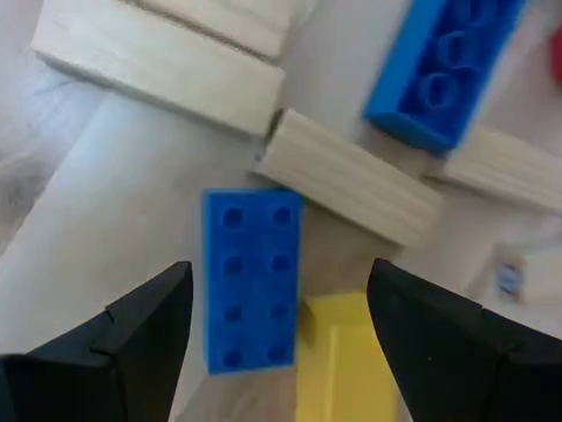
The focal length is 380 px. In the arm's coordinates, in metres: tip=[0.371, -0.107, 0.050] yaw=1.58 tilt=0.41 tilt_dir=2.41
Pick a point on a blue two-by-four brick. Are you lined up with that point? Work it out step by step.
Blue two-by-four brick: at (252, 281)
Going straight down, the gripper lands at: (257, 268)
Offset right in the image ≈ -0.001 m
Offset up in the image ≈ -0.004 m
Image right, in the arm's axes = (cos(yaw), sin(yaw)) = (cos(1.58), sin(1.58)) = (-0.009, 1.000)
Image up, in the arm's axes = (-sin(yaw), cos(yaw)) = (-1.000, -0.009)
Move = offset right * image right + offset up * image up = -0.001 * (-0.009, 1.000) + (-0.004) * (-1.000, -0.009) = (0.004, -0.001) m
Goal = tip + move = (0.371, -0.107) + (0.004, -0.001) = (0.375, -0.108) m
Distance to move = sqrt(0.004^2 + (-0.001)^2) = 0.004 m
Lined up (within 0.02 m)? 0.004 < 0.02, so yes
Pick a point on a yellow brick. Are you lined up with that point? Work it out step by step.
Yellow brick: at (340, 358)
Going straight down, the gripper lands at: (257, 268)
Offset right in the image ≈ 0.028 m
Offset up in the image ≈ -0.031 m
Image right, in the arm's axes = (cos(yaw), sin(yaw)) = (cos(1.58), sin(1.58)) = (-0.009, 1.000)
Image up, in the arm's axes = (-sin(yaw), cos(yaw)) = (-1.000, -0.009)
Move = offset right * image right + offset up * image up = 0.028 * (-0.009, 1.000) + (-0.031) * (-1.000, -0.009) = (0.031, 0.028) m
Goal = tip + move = (0.371, -0.107) + (0.031, 0.028) = (0.402, -0.079) m
Distance to move = sqrt(0.031^2 + 0.028^2) = 0.042 m
Lined up (within 0.02 m)? 0.042 >= 0.02, so no
